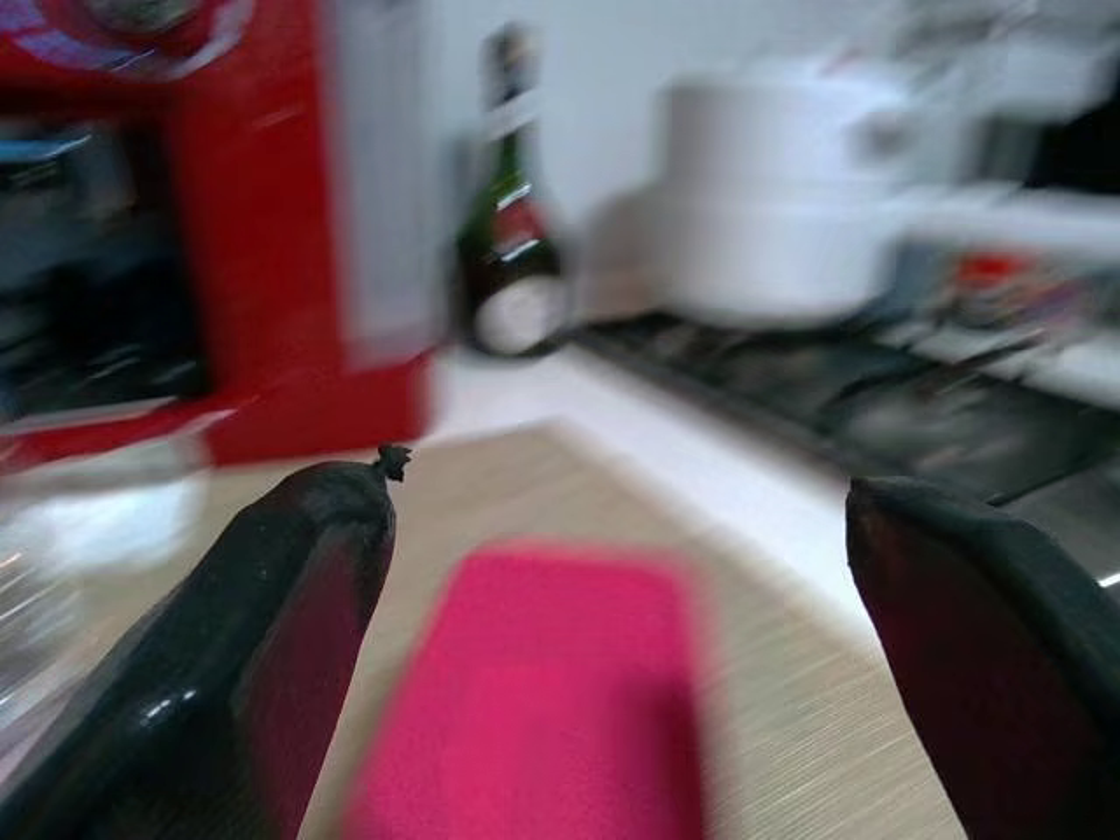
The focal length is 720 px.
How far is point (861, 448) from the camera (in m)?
0.402
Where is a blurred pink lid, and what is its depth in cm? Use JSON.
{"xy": [541, 700], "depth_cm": 14.5}
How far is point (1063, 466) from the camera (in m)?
0.379
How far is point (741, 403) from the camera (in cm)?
46.1
